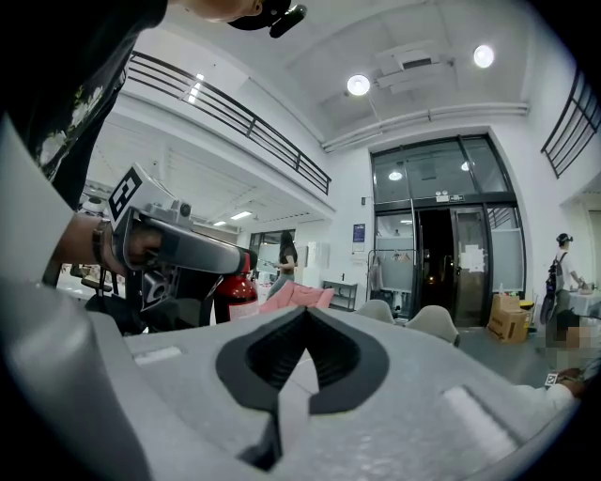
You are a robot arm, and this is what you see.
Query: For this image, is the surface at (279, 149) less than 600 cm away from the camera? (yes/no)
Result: Yes.
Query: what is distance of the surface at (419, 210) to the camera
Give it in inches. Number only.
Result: 114.9
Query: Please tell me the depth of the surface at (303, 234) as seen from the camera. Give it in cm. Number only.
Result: 483.6
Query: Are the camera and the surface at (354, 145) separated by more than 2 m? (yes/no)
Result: Yes.
